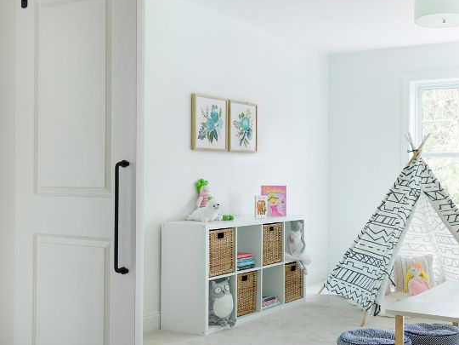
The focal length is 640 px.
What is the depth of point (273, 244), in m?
5.602
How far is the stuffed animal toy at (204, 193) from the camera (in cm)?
526.8
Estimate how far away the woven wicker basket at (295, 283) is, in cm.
594.9
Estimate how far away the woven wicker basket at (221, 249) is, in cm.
491.4
